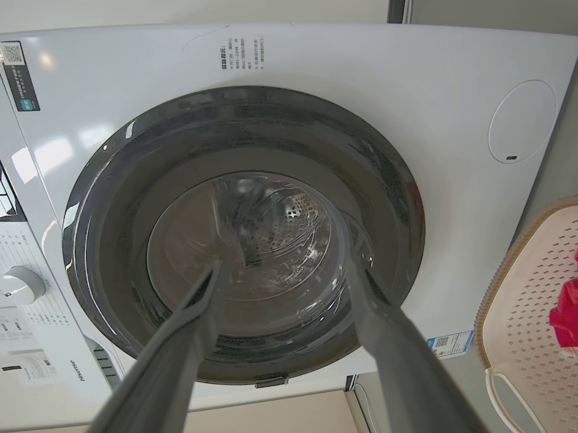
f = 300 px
distance from the basket at 526,336 to the point at 99,124?
0.614 metres
Quick one: depth of the point at 323,366?
0.515 metres
depth of the basket at 526,336
0.415 metres
Based on this photo, what's the distance between the point at 323,366 and the point at 336,199?
0.324 metres
How far does the point at 68,243 sit from the point at 237,327?
0.287 metres
Report the depth value at the point at 68,243.
0.337 metres
Can you measure the point at 218,202 to the point at 394,94?
0.266 metres
